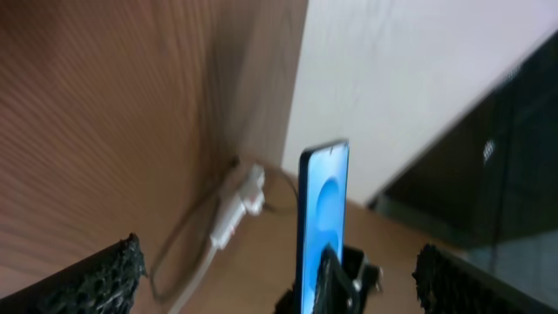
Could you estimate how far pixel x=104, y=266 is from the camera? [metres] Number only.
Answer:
0.077
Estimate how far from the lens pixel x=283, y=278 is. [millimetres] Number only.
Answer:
1007
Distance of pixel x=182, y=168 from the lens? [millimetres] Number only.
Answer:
355
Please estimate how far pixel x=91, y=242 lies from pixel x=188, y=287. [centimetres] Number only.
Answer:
43.8
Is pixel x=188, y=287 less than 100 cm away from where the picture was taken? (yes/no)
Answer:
yes
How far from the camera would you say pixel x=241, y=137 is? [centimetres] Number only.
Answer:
52.1
